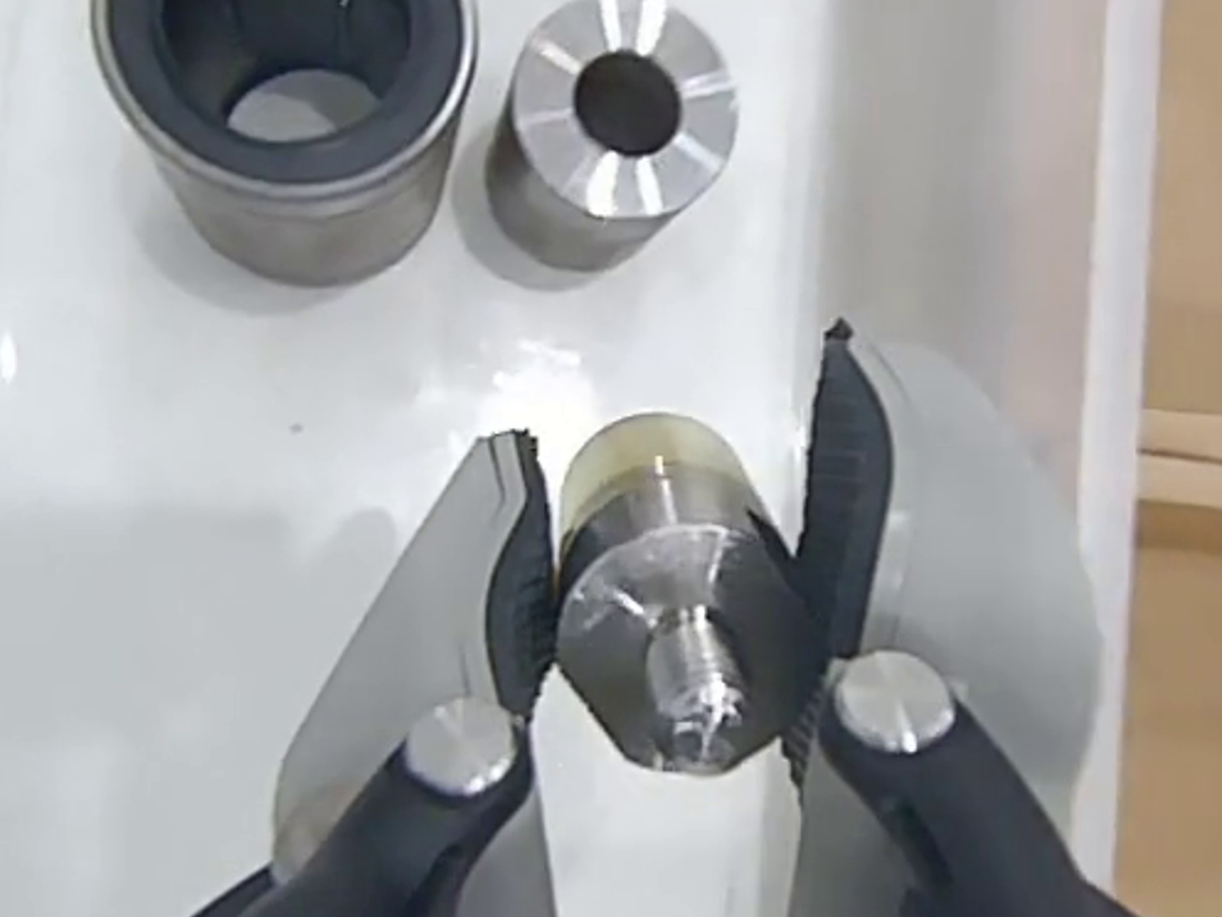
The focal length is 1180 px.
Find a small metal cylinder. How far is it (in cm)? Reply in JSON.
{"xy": [624, 102], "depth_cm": 20.2}
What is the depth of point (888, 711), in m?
0.09
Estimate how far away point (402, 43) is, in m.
0.18
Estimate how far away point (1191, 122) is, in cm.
28.4
